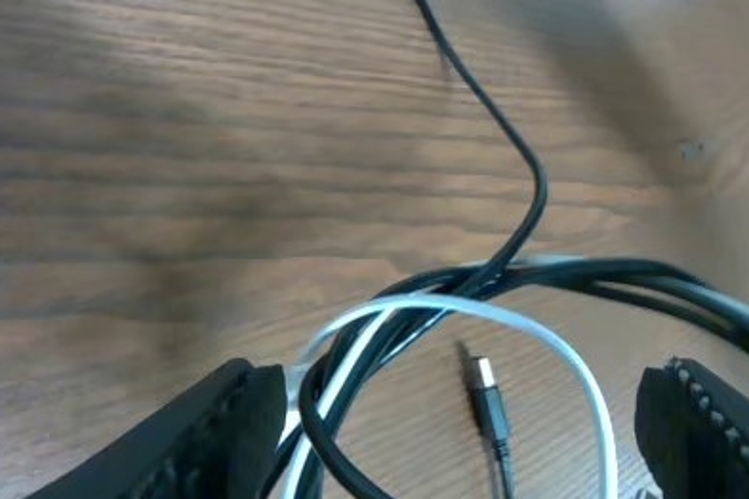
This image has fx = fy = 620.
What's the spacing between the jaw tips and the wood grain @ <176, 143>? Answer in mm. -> 155
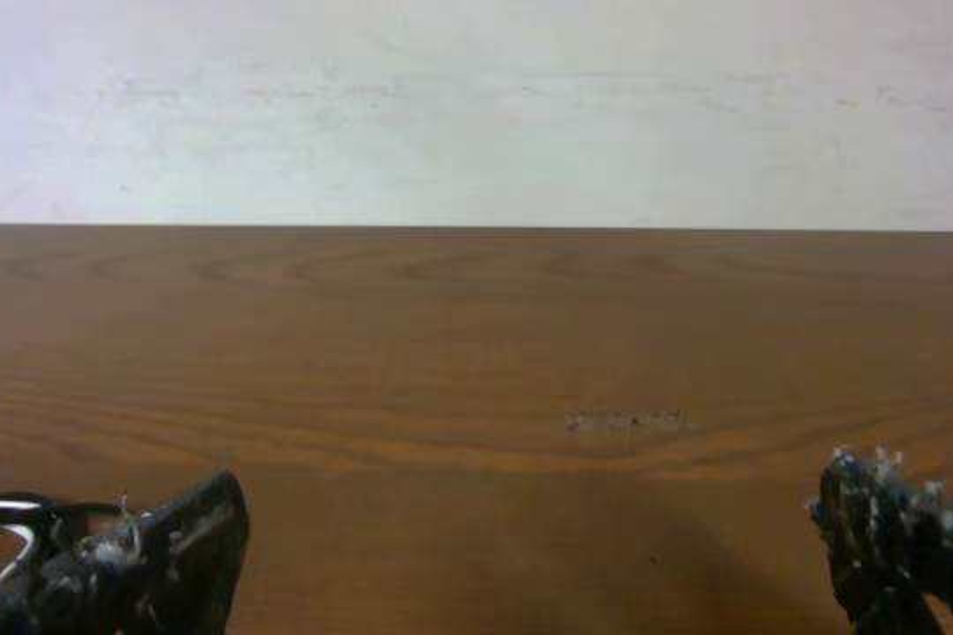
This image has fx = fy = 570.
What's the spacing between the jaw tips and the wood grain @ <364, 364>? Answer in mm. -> 331
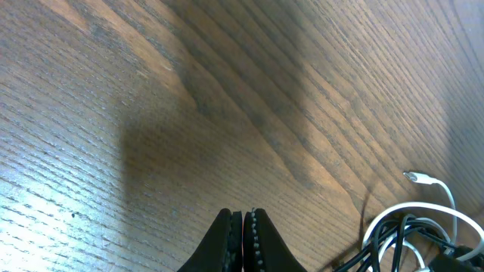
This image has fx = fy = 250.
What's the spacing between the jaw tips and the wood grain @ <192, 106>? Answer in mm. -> 70
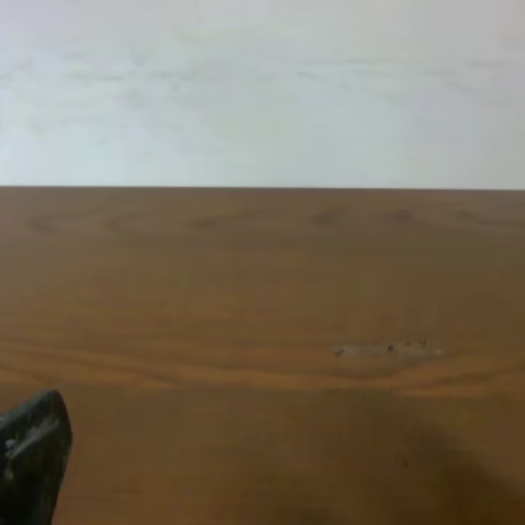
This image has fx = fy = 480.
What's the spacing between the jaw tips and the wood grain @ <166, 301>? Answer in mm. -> 331
